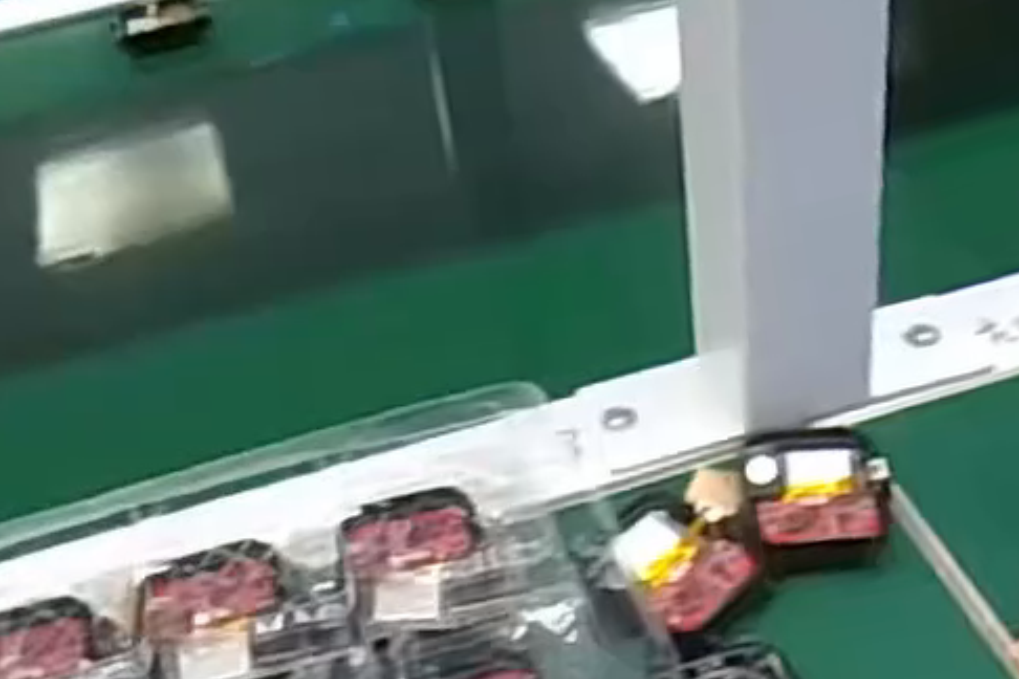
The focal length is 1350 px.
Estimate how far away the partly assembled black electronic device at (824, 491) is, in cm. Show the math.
Opposite edges: (743, 495), (891, 495)
Real size ~ 4.0 cm
Apparent size = 891 - 743 = 148 px
Depth = focal length * real size / apparent size = 1350 * 4.0 / 148 = 36.5 cm
